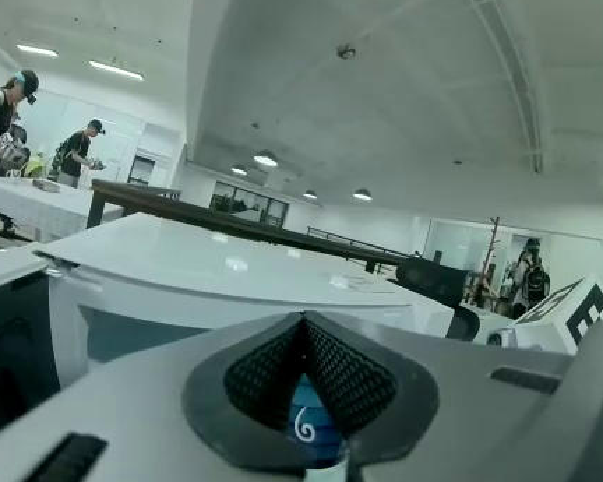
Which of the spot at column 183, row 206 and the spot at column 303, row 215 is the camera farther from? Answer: The spot at column 303, row 215.
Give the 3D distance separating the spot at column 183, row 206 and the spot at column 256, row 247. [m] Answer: Approx. 0.58 m.
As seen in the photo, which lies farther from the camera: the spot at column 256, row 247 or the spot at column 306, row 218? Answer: The spot at column 306, row 218.
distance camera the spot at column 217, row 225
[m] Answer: Approx. 0.84 m.
